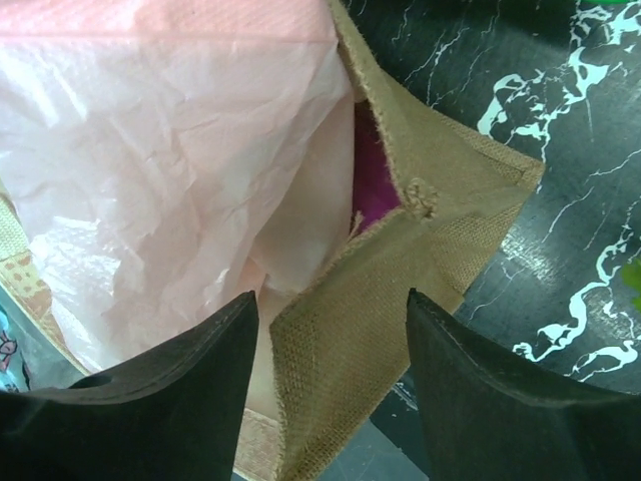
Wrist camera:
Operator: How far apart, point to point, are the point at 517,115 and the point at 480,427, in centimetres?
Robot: ~30.7 cm
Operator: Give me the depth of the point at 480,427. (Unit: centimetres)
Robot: ~7.2 cm
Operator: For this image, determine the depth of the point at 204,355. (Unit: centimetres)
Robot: ~9.1 cm
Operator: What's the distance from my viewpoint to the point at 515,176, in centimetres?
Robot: ~32.5 cm
